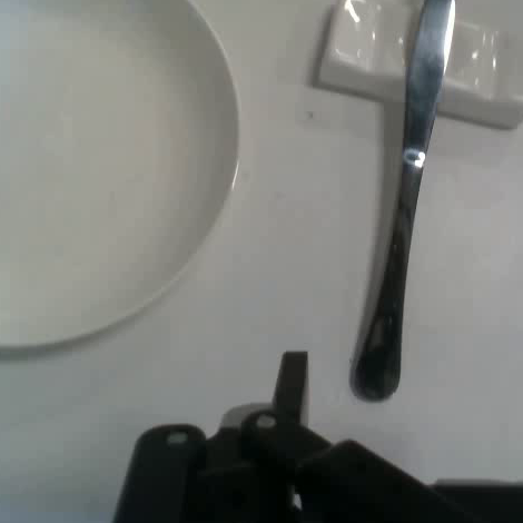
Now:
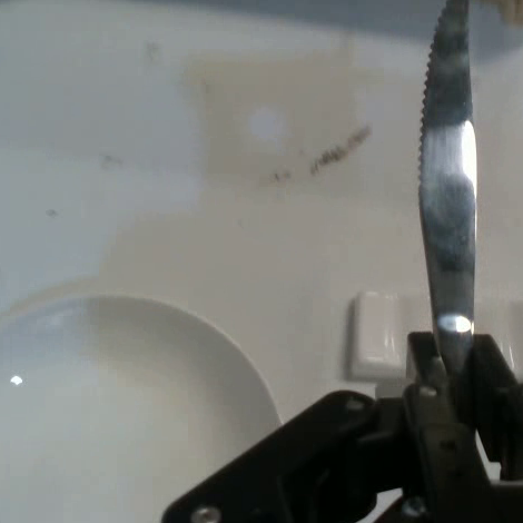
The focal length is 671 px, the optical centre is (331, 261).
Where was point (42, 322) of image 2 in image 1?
out of view
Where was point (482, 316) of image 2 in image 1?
[466, 36]
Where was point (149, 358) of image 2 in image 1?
[106, 25]
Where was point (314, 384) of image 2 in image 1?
[279, 85]
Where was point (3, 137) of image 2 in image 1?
out of view
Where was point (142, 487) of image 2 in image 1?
[90, 153]
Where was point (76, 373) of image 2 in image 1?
[27, 28]
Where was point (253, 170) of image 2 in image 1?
out of view
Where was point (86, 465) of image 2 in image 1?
[32, 122]
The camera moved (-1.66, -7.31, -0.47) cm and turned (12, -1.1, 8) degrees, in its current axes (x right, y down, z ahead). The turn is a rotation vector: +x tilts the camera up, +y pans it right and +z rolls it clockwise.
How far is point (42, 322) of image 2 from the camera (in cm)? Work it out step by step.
Same point in image 1: out of view, so can't triangulate
Estimated depth ≈ 32.0 cm
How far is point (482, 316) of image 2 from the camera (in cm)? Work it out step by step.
Same point in image 1: (466, 36)
Lens distortion: small
Corrected for the turn = (466, 36) rotated by (-12, 1.1, -8) degrees = (451, 167)
Disparity in y = 167 - 316 = -149 px
Pixels from centre = 167 - 261 = -94 px
Depth = (focal length * move down - pixels from centre * move ahead) / disparity = (671 * (-7.31) - (-94) * (-0.47)) / (-149) = (-4905.01 - 44.18) / (-149) = -4949.19 / (-149) = 33.2 cm
